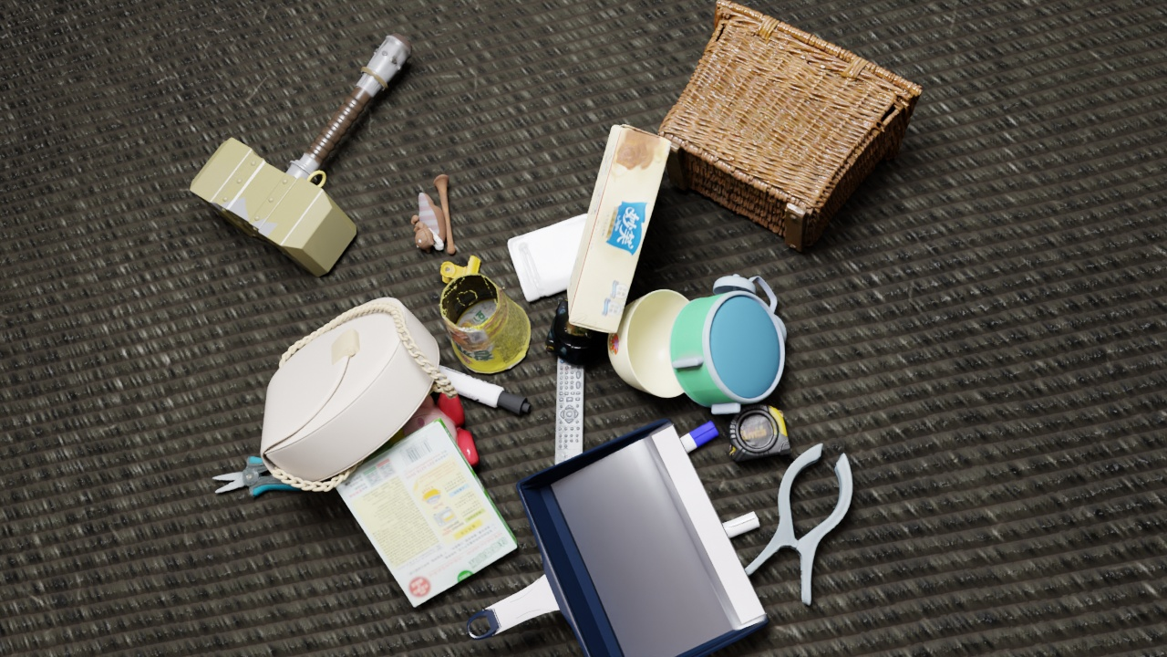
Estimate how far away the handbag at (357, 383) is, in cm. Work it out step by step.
Opposite edges: (260, 457), (426, 328)
Actual size ~ 23.5 cm
Size in pixels = sqrt((426 - 260)**2 + (457 - 328)**2) = 210 px
Focal length ~ 840 px
Depth = focal length * actual size / size in pixels = 840 * 23.5 / 210 = 94.0 cm
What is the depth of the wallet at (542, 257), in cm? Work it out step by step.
Opposite edges: (507, 245), (586, 217)
Actual size ~ 10.3 cm
Size in pixels = sqrt((586 - 507)**2 + (245 - 217)**2) = 84 px
Depth = focal length * actual size / size in pixels = 840 * 10.3 / 84 = 103.0 cm
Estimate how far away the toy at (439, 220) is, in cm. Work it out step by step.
Opposite edges: (440, 174), (449, 254)
Actual size ~ 10.3 cm
Size in pixels = sqrt((449 - 440)**2 + (254 - 174)**2) = 81 px
Depth = focal length * actual size / size in pixels = 840 * 10.3 / 81 = 106.8 cm
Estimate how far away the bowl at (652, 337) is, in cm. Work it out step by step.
Opposite edges: (657, 289), (658, 397)
Actual size ~ 12.1 cm
Size in pixels = sqrt((658 - 657)**2 + (397 - 289)**2) = 108 px
Depth = focal length * actual size / size in pixels = 840 * 12.1 / 108 = 94.1 cm
